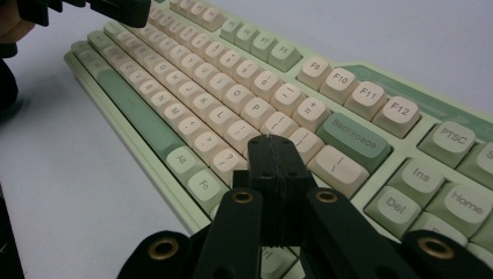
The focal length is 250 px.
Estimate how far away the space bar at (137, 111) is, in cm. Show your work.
Physical span ≈ 1.7 cm
Edge pixels: (128, 120), (147, 104)
Apparent span = sqrt((147 - 128)^2 + (120 - 104)^2) = 25 px
Distance from the camera = focal length * physical span / apparent span = 250 * 1.7 / 25 = 17.0 cm
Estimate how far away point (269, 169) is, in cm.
7.9
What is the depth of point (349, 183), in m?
0.124
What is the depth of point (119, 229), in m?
0.163
